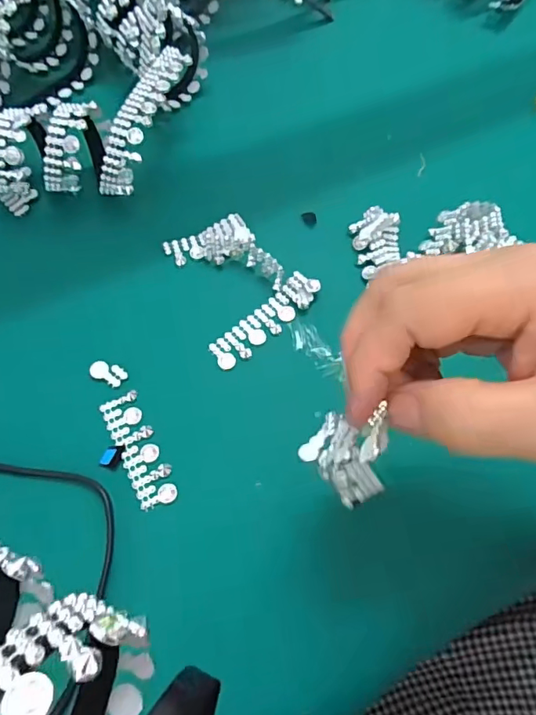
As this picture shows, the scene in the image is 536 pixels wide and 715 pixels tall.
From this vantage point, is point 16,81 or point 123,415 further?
point 16,81

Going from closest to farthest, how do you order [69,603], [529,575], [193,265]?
[69,603] → [529,575] → [193,265]

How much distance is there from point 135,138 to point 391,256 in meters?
0.172

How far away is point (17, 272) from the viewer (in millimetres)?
341

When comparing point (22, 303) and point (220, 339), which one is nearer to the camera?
point (220, 339)

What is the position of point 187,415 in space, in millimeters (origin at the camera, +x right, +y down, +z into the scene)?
(-45, 32, 286)

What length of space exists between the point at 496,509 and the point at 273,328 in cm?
16.0

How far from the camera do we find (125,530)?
10.11 inches

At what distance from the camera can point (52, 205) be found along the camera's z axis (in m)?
0.347

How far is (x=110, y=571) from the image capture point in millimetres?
248

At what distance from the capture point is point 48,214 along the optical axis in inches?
13.72

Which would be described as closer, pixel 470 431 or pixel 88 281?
pixel 470 431

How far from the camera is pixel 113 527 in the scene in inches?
10.11

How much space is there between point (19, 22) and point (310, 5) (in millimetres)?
236

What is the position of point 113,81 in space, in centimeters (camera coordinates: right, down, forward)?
(-12.0, -21.3, 39.8)

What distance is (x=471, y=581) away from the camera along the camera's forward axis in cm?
27.9

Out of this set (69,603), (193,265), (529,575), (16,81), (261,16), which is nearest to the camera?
(69,603)

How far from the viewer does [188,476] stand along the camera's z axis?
0.898ft

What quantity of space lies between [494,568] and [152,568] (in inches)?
7.14

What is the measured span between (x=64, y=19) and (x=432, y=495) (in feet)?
1.434

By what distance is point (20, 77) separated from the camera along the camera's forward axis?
1.271 feet

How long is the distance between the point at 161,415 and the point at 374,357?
15.8 centimetres

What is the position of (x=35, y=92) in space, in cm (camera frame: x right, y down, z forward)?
(-17.9, -20.3, 39.6)
